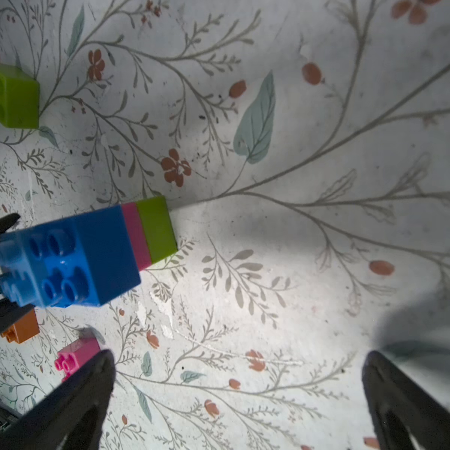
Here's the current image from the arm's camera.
1. Select false or true: in the wrist camera view, the gripper is to the right of the pink brick at (135, 233).
A: true B: false
A
2. Reading the scene right to left like a line of text, which comes first, the pink brick at (135, 233) or the small blue brick at (65, 261)?
A: the pink brick B: the small blue brick
A
